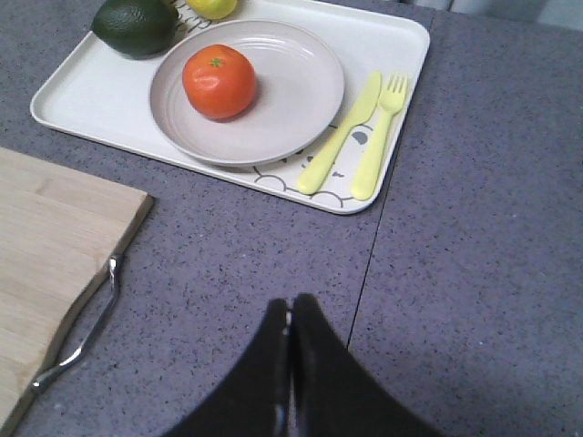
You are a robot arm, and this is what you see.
**Give the depth of pixel (434, 139) relative to the camera.**
445 mm

**For this image, determine the depth of pixel (56, 120).**
474 mm

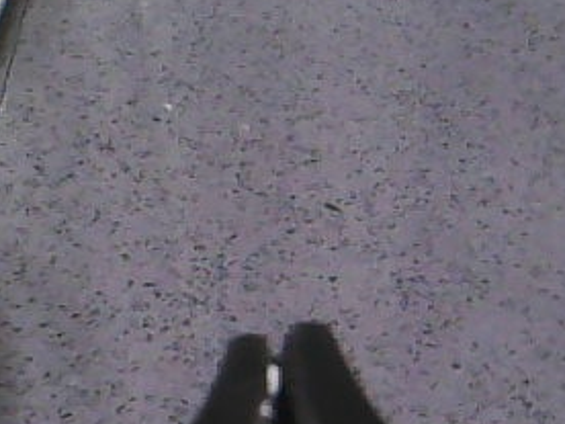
**Give the depth of pixel (301, 201) relative to the camera.**
359 mm

**For this image, determine the depth of pixel (295, 27).**
436 mm

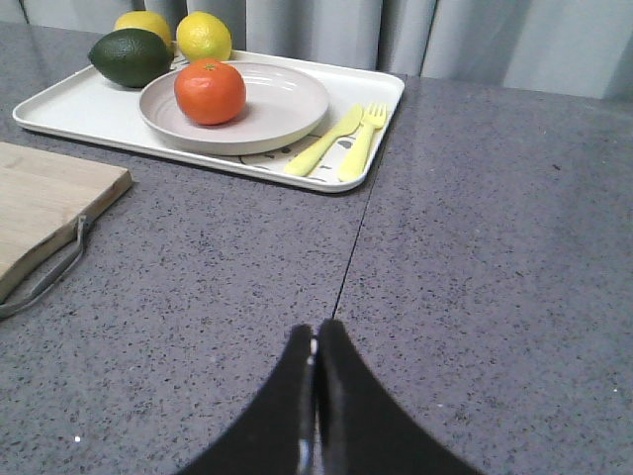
**Give the depth of pixel (538, 182) relative to the camera.**
464 mm

**For this image, determine the depth of pixel (174, 286).**
342 mm

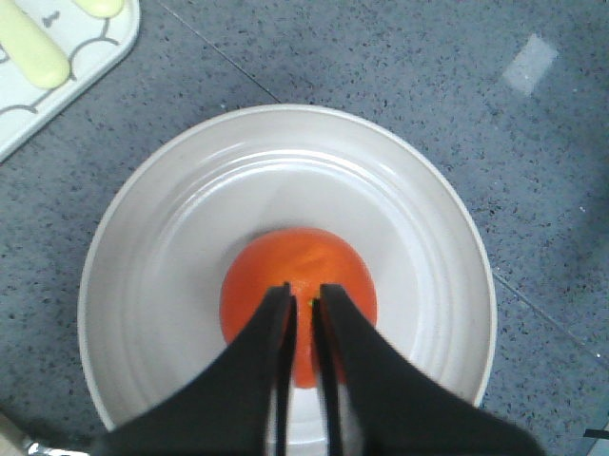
**Give the depth of pixel (40, 374) relative to the camera.**
214 mm

**For this image, determine the depth of pixel (272, 236).**
205 mm

